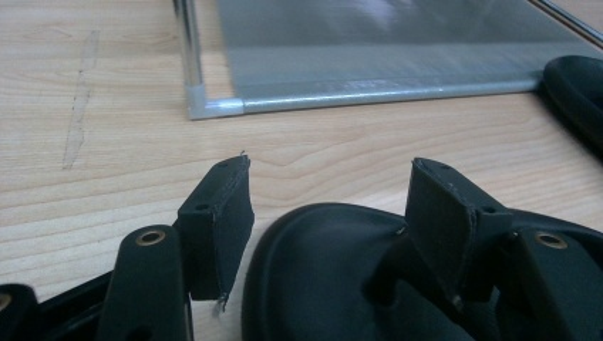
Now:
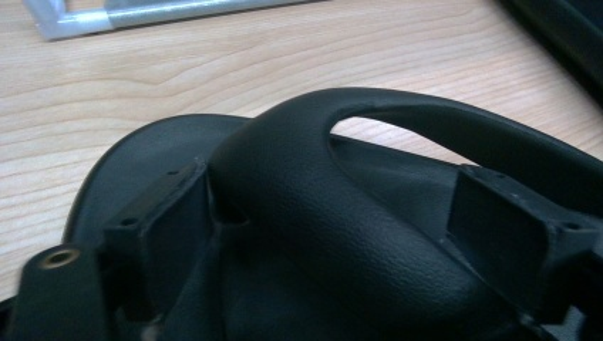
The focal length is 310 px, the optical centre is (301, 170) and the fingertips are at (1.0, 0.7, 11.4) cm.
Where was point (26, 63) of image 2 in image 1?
[174, 138]
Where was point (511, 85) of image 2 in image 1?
[576, 191]
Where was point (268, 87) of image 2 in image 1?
[374, 177]
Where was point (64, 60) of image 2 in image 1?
[204, 138]
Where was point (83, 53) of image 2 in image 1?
[218, 133]
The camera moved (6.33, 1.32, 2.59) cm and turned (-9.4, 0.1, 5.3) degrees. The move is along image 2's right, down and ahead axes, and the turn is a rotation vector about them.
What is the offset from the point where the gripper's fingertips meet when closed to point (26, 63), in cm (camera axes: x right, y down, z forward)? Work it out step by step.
In image 1: (174, 138)
Lens distortion: small
With the camera's turn undone = (174, 138) rotated by (9.4, -0.1, -5.3) degrees = (165, 98)
Shift in x = 165 - 26 = 139 px
Pixels from centre = 165 - 301 = -136 px
Depth = (focal length * move right - pixels from centre * move ahead) / shift = (310 * 6.33 - (-136) * 2.59) / 139 = (1962.3 - (-352.24)) / 139 = 2314.54 / 139 = 16.7 cm
Right of the camera ~ -15.0 cm
Down from the camera ~ -5.8 cm
From the fingertips = (right, down, depth) - fingertips = (-15.0, -5.8, 16.7) - (1.0, 0.7, 11.4) = (-16.0, -6.5, 5.3) cm
Would the fingertips close on that exact spot? no
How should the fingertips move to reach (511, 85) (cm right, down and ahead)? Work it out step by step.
In image 1: (576, 191)
Lens distortion: small
With the camera's turn undone = (576, 191) rotated by (9.4, -0.1, -5.3) degrees = (576, 114)
Shift in x = 576 - 511 = 65 px
Pixels from centre = 576 - 301 = 275 px
Depth = (focal length * move right - pixels from centre * move ahead) / shift = (310 * 6.33 - 275 * 2.59) / 65 = (1962.3 - 712.25) / 65 = 1250.05 / 65 = 19.2 cm
Right of the camera = (x - centre x) * depth / focal length = (511 - 301) * 19.2 / 310 = 13.0 cm
Down from the camera = (y - centre y) * depth / focal length = (85 - 170) * 19.2 / 310 = -5.3 cm
From the fingertips = (right, down, depth) - fingertips = (13.0, -5.3, 19.2) - (1.0, 0.7, 11.4) = (12.0, -6.0, 7.8) cm
Would the fingertips close on that exact spot? no
